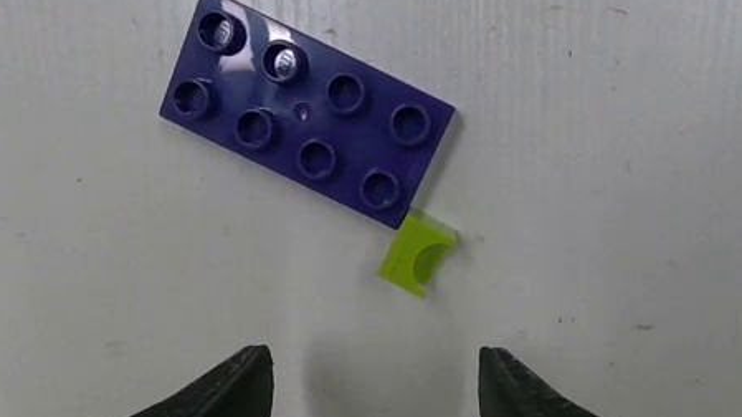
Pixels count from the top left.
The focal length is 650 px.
Between the lime green lego located at (422, 240) and the purple lego located at (261, 88), the tinier object in reality is the lime green lego.
The move from the purple lego located at (261, 88) to the lime green lego located at (422, 240) in camera left/right, up/down and forward/back is 0.04 metres right, 0.04 metres down and 0.00 metres back.
